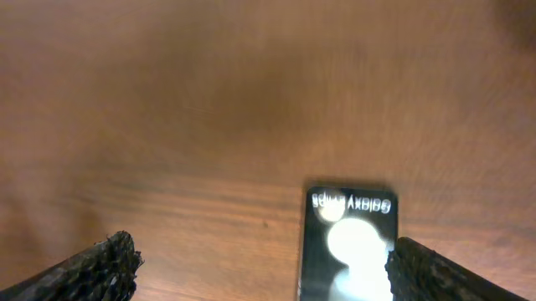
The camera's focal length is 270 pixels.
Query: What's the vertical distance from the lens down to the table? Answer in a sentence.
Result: The camera is at 0.237 meters.
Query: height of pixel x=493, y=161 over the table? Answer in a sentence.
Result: Its height is 0.000 meters.
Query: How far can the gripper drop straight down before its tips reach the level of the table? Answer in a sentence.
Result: The drop is 0.140 meters.
